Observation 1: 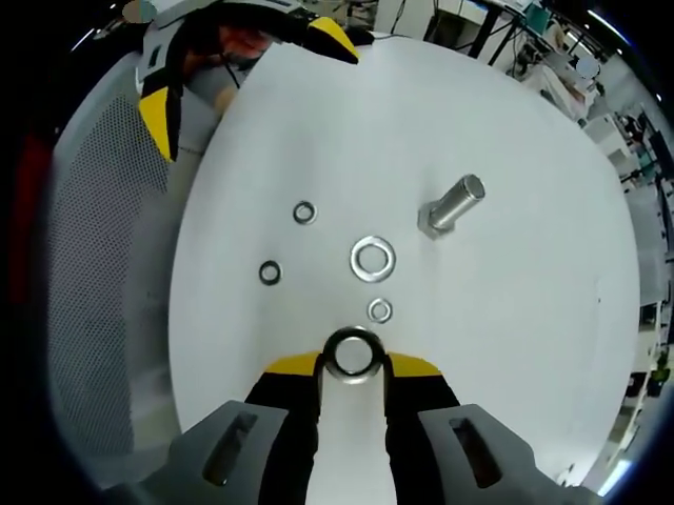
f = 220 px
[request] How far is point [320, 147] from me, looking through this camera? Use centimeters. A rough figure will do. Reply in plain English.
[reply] About 19 cm from the camera.
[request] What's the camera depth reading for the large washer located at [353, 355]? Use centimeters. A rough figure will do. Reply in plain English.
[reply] Around 16 cm.
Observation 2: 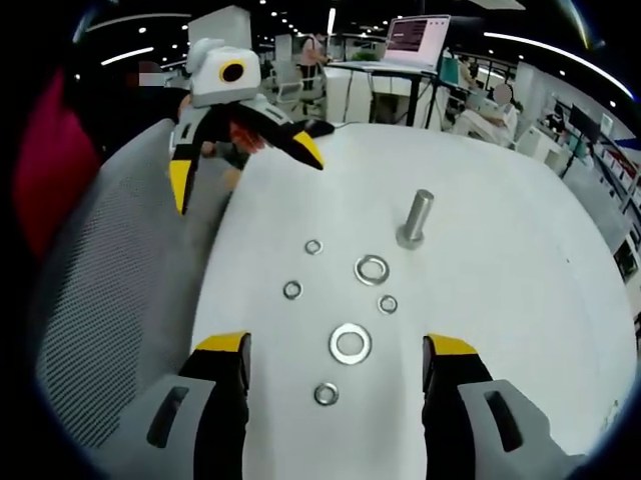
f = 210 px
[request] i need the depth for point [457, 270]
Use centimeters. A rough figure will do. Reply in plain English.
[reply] 21 cm, roughly.
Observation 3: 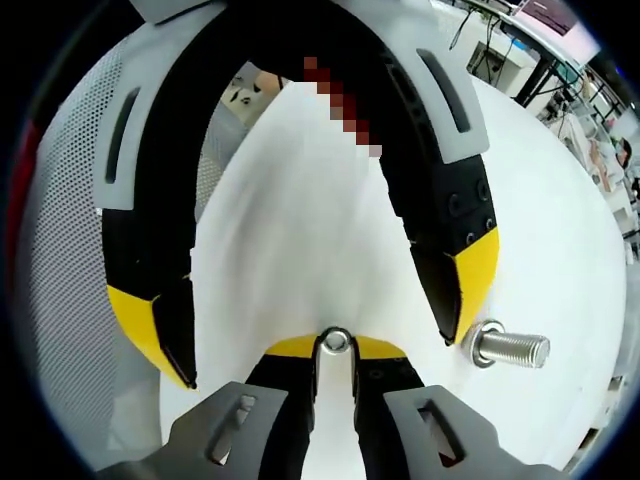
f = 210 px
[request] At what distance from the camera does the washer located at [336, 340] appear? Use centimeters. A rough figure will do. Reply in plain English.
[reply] I'd estimate 12 cm.
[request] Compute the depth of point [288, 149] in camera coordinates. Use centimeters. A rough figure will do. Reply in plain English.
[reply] It's roughly 16 cm from the lens.
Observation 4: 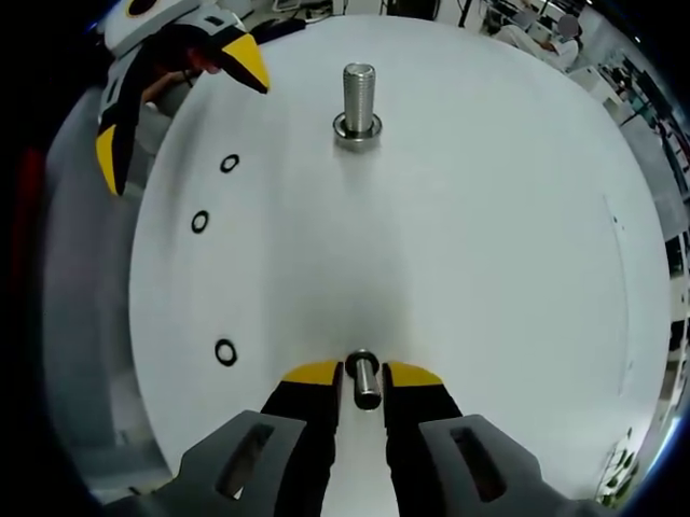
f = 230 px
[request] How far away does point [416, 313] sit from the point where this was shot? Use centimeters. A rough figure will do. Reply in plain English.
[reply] 13 cm.
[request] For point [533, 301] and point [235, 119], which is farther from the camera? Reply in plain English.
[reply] Farther: point [235, 119]
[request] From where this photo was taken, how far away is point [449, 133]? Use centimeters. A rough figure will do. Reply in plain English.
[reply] Estimated at 16 cm.
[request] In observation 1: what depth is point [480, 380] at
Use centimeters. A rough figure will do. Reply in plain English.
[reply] It's about 16 cm away.
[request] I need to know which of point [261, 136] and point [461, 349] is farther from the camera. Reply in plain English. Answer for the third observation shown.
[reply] The more distant is point [261, 136].
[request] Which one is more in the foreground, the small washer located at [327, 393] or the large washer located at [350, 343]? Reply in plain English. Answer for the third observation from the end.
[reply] the small washer
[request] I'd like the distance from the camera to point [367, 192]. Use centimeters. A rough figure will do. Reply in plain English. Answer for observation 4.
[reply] That's 15 cm.
